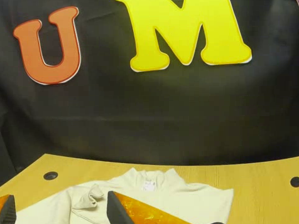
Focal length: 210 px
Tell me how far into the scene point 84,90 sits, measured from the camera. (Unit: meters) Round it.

About 0.68 m from the camera.

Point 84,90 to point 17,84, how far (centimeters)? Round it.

About 34 cm, straight-line.

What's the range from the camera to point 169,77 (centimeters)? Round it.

Approximately 60 cm.

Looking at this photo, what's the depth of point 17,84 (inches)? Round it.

It's 29 in away.

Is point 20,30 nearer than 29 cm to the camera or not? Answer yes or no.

no

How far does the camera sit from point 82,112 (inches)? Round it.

Close to 28 in.

